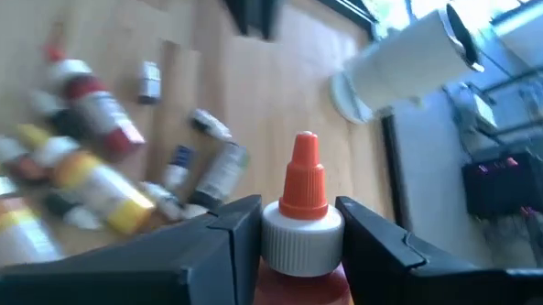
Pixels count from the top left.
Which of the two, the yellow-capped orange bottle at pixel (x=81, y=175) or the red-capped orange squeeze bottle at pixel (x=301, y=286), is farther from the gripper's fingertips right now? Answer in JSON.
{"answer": "yellow-capped orange bottle"}
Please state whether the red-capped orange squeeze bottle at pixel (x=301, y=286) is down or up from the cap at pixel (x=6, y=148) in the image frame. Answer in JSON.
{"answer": "down"}
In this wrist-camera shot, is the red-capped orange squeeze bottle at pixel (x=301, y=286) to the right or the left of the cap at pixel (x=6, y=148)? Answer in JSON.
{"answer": "right"}
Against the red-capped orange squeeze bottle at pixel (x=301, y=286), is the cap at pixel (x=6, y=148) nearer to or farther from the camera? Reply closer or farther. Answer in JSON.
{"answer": "farther"}
